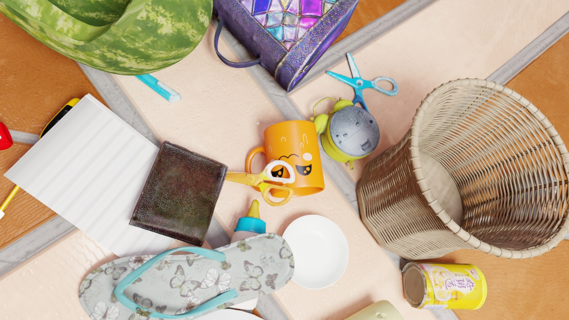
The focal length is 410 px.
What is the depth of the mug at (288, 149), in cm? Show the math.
Edges: (245, 161), (321, 161)
True size: about 11.1 cm
Size in the image = 321 - 245 = 76 px
Distance = focal length * true size / size in the image = 410 * 11.1 / 76 = 59.9 cm
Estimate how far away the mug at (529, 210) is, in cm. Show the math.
Edges: (528, 172), (528, 248)
True size: about 12.8 cm
Size in the image = 248 - 172 = 76 px
Distance = focal length * true size / size in the image = 410 * 12.8 / 76 = 69.1 cm
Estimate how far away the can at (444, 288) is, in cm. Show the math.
Edges: (402, 286), (487, 287)
True size: about 12.5 cm
Size in the image = sqrt((487 - 402)^2 + (287 - 286)^2) = 85 px
Distance = focal length * true size / size in the image = 410 * 12.5 / 85 = 60.3 cm
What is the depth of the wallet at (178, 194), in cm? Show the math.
Edges: (195, 152), (165, 235)
True size: about 11.9 cm
Size in the image = sqrt((195 - 165)^2 + (235 - 152)^2) = 88 px
Distance = focal length * true size / size in the image = 410 * 11.9 / 88 = 55.4 cm
